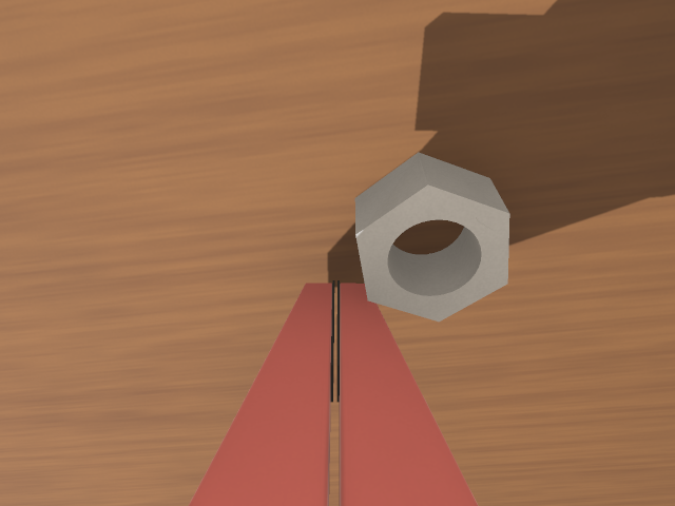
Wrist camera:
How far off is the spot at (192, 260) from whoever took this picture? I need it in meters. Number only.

0.154

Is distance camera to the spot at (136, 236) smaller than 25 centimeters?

Yes.

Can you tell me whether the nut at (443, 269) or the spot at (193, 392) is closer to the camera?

nut at (443, 269)

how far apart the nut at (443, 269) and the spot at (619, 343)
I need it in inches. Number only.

3.1

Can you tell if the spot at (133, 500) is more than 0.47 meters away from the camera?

No.

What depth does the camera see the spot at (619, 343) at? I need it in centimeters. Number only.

16.9

